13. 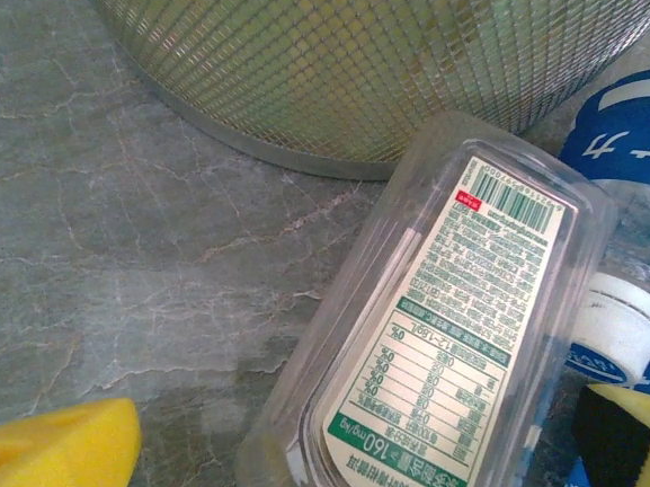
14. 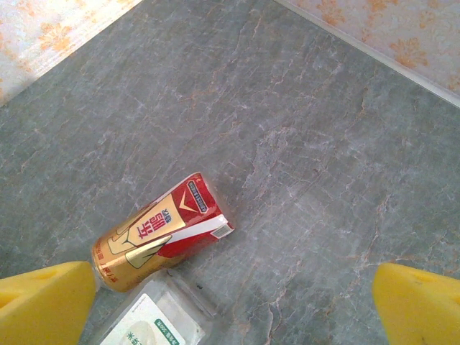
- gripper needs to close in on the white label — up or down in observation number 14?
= down
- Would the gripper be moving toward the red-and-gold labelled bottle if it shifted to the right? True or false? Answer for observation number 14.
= False.
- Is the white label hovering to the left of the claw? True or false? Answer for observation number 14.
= True.
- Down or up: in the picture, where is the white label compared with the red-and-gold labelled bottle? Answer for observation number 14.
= down
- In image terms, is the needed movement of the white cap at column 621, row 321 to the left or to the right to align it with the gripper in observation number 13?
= left
